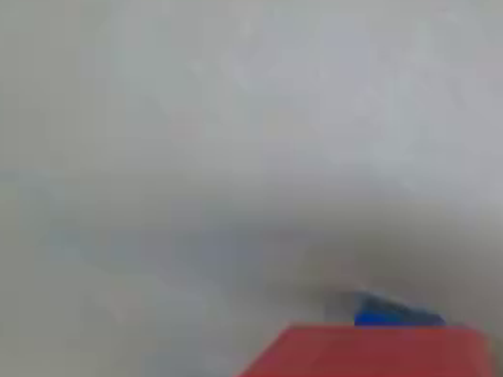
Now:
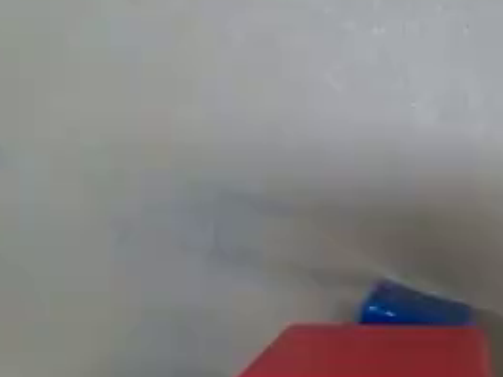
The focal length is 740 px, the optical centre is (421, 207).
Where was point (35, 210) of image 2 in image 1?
[55, 236]
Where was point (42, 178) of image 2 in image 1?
[63, 207]
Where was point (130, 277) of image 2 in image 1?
[142, 295]
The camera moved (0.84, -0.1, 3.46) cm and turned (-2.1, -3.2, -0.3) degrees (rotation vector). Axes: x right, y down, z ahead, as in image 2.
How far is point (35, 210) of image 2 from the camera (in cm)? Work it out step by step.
Match in image 1: (55, 236)
Lens distortion: small
With the camera's turn undone = (55, 236) rotated by (2.1, 3.2, 0.3) degrees = (105, 207)
Shift in x = 105 - 35 = 70 px
Pixels from centre = 105 - 421 = -316 px
Depth = (focal length · move right - pixels from centre · move ahead) / shift = (740 · 0.84 - (-316) · 3.46) / 70 = (621.6 - (-1093.36)) / 70 = 1714.96 / 70 = 24.5 cm
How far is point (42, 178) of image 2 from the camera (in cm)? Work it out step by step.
Match in image 1: (63, 207)
Lens distortion: small
With the camera's turn undone = (63, 207) rotated by (2.1, 3.2, 0.3) degrees = (113, 178)
Shift in x = 113 - 42 = 71 px
Pixels from centre = 113 - 421 = -308 px
Depth = (focal length · move right - pixels from centre · move ahead) / shift = (740 · 0.84 - (-308) · 3.46) / 71 = (621.6 - (-1065.68)) / 71 = 1687.28 / 71 = 23.8 cm
